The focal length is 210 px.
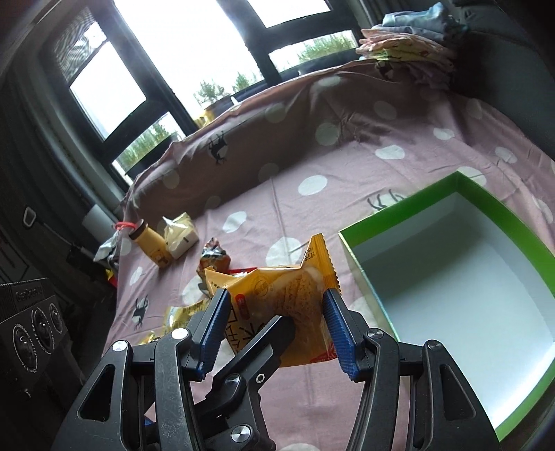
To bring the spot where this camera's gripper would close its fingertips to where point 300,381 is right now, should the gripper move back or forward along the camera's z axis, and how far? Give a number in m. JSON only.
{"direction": "forward", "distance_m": 0.069}

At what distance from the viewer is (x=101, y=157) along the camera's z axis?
3.385 ft

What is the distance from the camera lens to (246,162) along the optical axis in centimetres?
60.0

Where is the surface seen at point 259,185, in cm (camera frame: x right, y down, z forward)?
(-4.5, -14.3, 57.4)

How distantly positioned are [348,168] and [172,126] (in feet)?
3.923

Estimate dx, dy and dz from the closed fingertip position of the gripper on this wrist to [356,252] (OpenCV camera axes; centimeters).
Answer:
(9.9, -1.7, 12.3)

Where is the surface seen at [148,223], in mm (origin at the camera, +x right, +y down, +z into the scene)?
(-462, -49, 681)

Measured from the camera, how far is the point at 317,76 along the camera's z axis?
19.86 inches

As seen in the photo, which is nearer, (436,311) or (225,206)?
(436,311)

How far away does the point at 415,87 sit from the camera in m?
0.424

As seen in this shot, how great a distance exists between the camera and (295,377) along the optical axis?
20.5 centimetres

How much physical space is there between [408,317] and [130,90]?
1594 mm

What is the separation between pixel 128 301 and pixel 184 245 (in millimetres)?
247

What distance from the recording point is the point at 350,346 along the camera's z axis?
7.1 centimetres

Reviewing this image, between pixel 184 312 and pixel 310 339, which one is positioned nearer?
pixel 310 339

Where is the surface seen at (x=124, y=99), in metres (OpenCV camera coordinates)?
(-0.958, -0.874, 0.882)

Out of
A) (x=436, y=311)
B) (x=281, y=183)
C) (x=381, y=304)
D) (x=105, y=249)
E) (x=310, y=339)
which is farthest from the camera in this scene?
(x=105, y=249)

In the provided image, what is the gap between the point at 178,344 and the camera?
6.8 centimetres

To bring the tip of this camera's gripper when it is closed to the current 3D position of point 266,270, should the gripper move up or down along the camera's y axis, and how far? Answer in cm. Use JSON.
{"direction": "up", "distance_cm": 1.8}

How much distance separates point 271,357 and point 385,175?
39.1 centimetres

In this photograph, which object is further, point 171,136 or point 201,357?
point 171,136

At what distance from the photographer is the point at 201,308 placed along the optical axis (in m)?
0.321

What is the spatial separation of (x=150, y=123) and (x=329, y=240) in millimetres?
1300

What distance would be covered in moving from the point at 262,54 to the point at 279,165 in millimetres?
865

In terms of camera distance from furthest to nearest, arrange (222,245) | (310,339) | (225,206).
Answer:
1. (225,206)
2. (222,245)
3. (310,339)

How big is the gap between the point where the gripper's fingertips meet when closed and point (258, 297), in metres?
0.018

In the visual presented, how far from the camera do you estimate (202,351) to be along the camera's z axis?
71 mm
